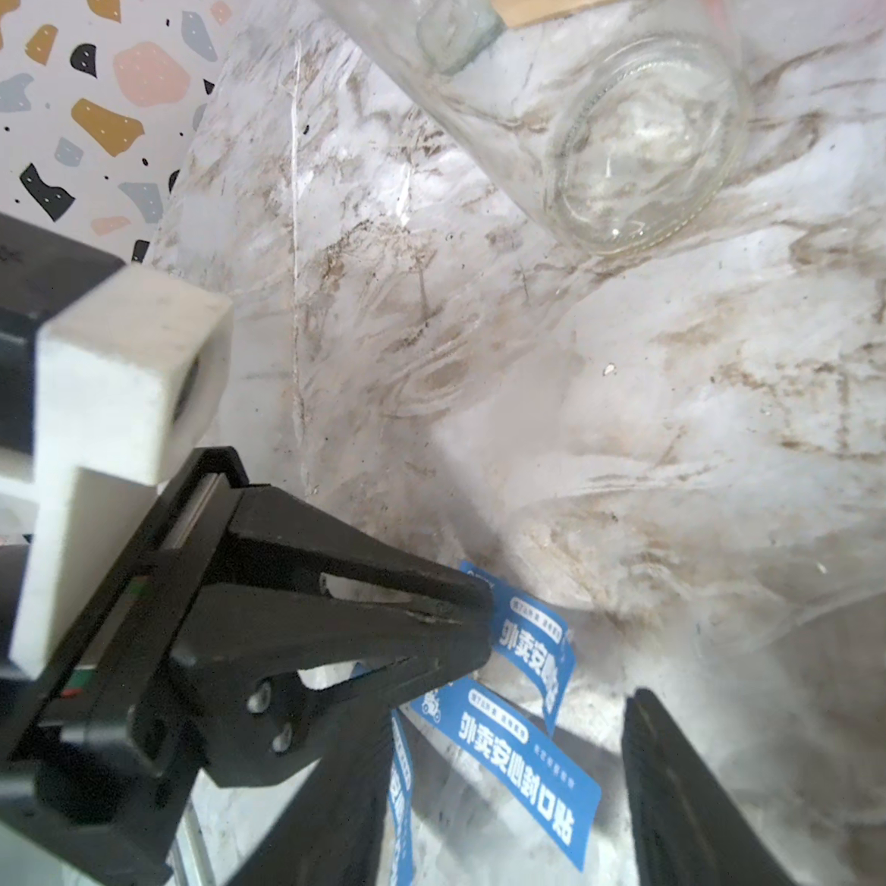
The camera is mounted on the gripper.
> What's the distance to the blue label at (476, 720) from the camera position (centimetres)? Roughly is fine.
16
> Tell me which way, left or right, the TCP should go for the blue label at (476, 720).
left
> Along the gripper frame's vertical axis, how far is the blue label at (476, 720) from where the gripper points (centimetres)? Roughly is fine. Count down as positive.
+6
